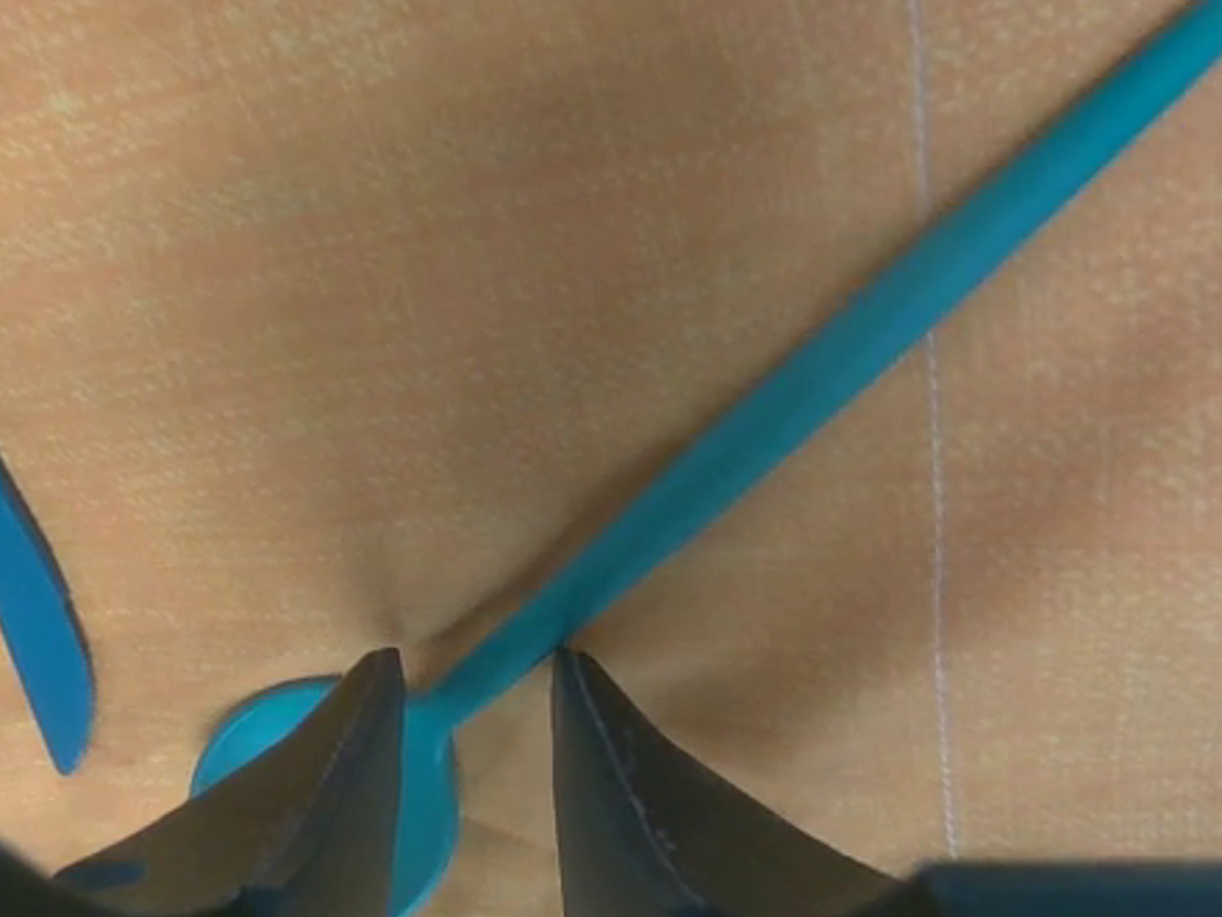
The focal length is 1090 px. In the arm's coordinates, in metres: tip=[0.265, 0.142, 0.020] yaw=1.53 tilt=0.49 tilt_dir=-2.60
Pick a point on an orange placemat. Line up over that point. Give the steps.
Orange placemat: at (420, 190)
Spot straight below the gripper: (476, 649)
Offset right in the picture: about -0.007 m
Offset up in the picture: about 0.062 m
Picture right, in the arm's axes = (cos(yaw), sin(yaw)) = (cos(1.53), sin(1.53)) = (0.041, 0.999)
Picture up, in the arm's axes = (-sin(yaw), cos(yaw)) = (-0.999, 0.041)
Move = offset right * picture right + offset up * picture up = -0.007 * (0.041, 0.999) + 0.062 * (-0.999, 0.041) = (-0.062, -0.004) m
Target = tip + move = (0.265, 0.142) + (-0.062, -0.004) = (0.203, 0.138) m
Distance to move = sqrt((-0.062)^2 + (-0.004)^2) = 0.062 m
Already lined up (within 0.02 m)? 0.062 >= 0.02, so no
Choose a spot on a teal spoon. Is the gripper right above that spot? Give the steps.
Teal spoon: at (837, 359)
Spot straight below the gripper: (476, 649)
Offset right in the picture: about 0.042 m
Offset up in the picture: about 0.046 m
Picture right, in the arm's axes = (cos(yaw), sin(yaw)) = (cos(1.53), sin(1.53)) = (0.041, 0.999)
Picture up, in the arm's axes = (-sin(yaw), cos(yaw)) = (-0.999, 0.041)
Move = offset right * picture right + offset up * picture up = 0.042 * (0.041, 0.999) + 0.046 * (-0.999, 0.041) = (-0.044, 0.044) m
Target = tip + move = (0.265, 0.142) + (-0.044, 0.044) = (0.221, 0.186) m
Distance to move = sqrt((-0.044)^2 + 0.044^2) = 0.062 m
Lined up (within 0.02 m)? 0.062 >= 0.02, so no
